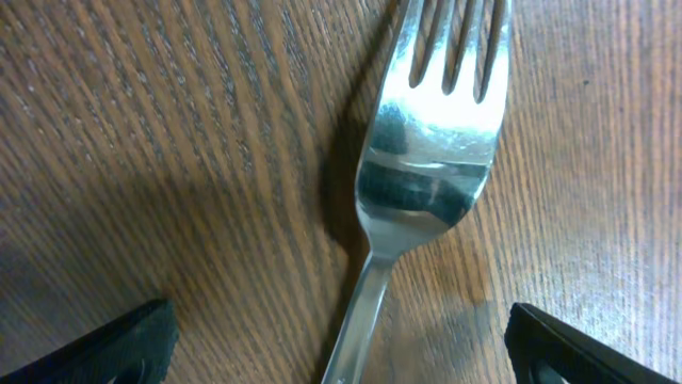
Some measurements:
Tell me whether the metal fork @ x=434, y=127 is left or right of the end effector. Right.
